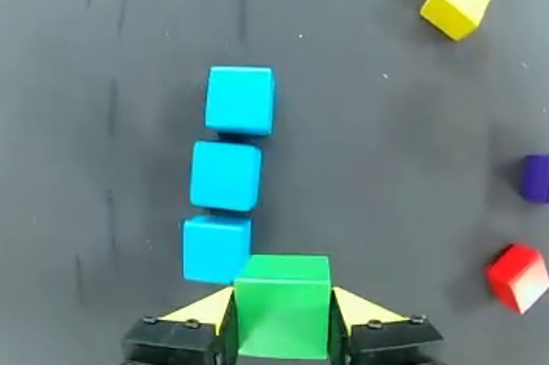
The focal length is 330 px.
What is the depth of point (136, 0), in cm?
18.5
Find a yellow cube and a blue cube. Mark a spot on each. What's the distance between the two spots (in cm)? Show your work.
Yellow cube: at (456, 5), depth ≈ 15.0 cm
Blue cube: at (241, 90), depth ≈ 15.3 cm
Difference in the image plane ≈ 13.1 cm
Depth difference = 15.3 − 15.0 = 0.3 cm
Total distance = √(difference in the image plane² + depth difference²) = √(13.1² + 0.3²) = 13.1 cm
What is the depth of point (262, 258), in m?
0.120
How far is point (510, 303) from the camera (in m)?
0.158
